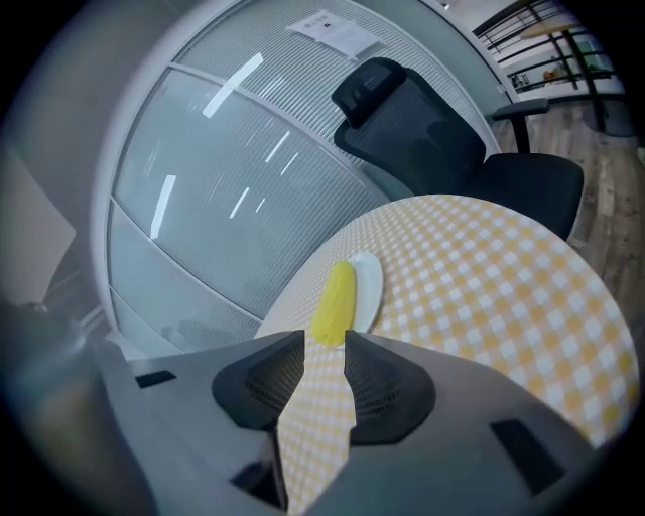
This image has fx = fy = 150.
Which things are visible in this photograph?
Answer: The photograph shows a yellow corn cob, a white plate, a table with a checkered cloth, a black office chair, a glass partition with papers on it, and the gripper.
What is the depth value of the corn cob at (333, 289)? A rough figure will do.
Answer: About 24cm
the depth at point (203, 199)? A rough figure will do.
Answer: About 72cm
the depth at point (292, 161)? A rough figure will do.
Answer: About 70cm
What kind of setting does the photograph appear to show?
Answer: It appears to show an indoor office-like space with a glass partition and a wood-look floor.
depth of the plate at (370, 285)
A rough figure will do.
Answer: About 24cm
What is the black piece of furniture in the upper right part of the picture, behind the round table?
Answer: An office chair
